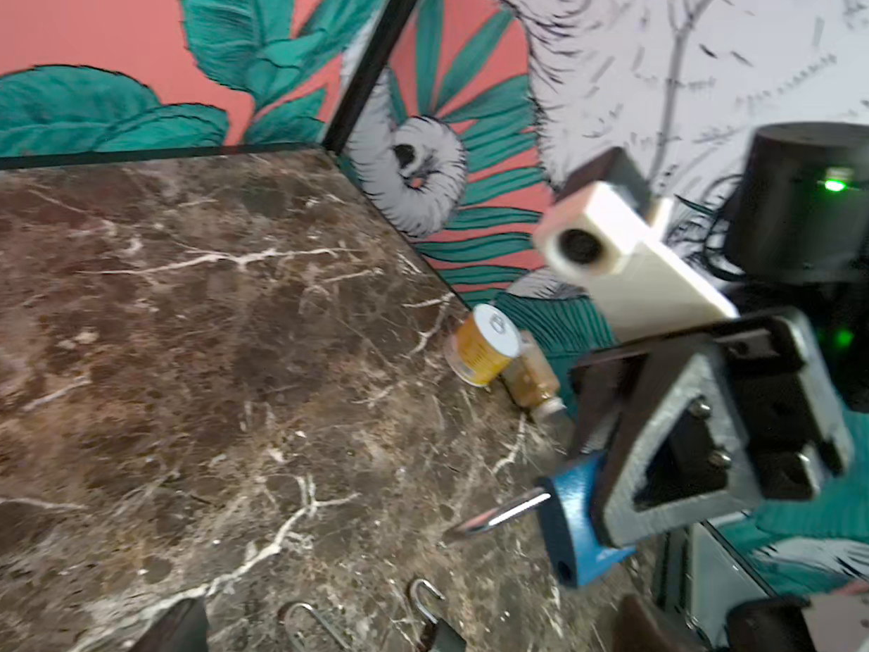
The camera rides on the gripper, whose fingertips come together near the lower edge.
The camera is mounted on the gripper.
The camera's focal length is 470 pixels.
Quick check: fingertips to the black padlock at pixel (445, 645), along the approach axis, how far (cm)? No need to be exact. 17 cm
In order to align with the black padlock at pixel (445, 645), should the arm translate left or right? Right
